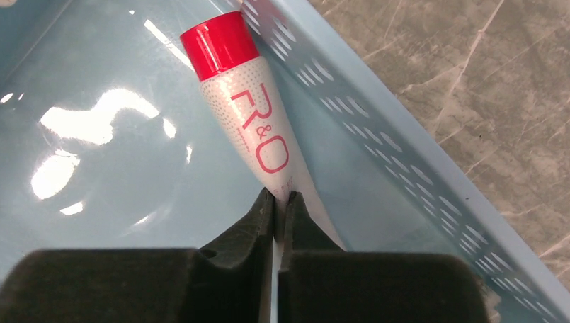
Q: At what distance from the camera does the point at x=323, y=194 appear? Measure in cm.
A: Approximately 16.6 cm.
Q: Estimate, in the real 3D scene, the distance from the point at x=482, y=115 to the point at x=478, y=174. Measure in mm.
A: I get 34 mm.
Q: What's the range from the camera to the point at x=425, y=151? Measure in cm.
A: It's roughly 7.9 cm from the lens.
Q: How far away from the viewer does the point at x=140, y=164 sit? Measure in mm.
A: It's 160 mm away.
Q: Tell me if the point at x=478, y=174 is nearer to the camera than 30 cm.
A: yep
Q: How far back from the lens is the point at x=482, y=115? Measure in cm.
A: 16.1 cm, roughly.
